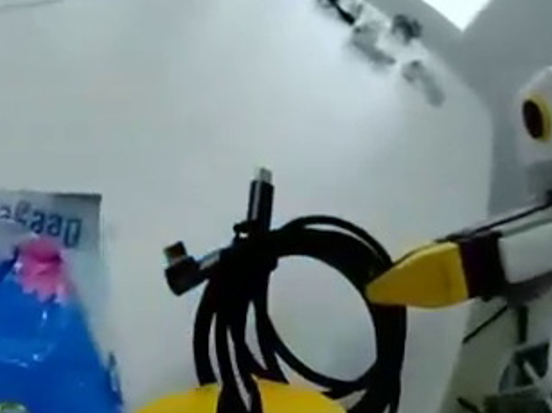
does point (430, 203) exceed 0.75 meters in distance from the camera
Format: JSON
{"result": false}
Quick one: depth of point (53, 377)? (Unit: m) Format: JSON
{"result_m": 0.122}
How far does point (392, 148) lie from the point of view of this shot? (Unit: m) Format: JSON
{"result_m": 0.494}
Work out which of point (430, 264) and point (322, 38) is closer to the camera. Format: JSON
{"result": "point (430, 264)"}
I want to know how far point (58, 257) is from the camera. (Unit: m) Format: JSON
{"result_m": 0.162}
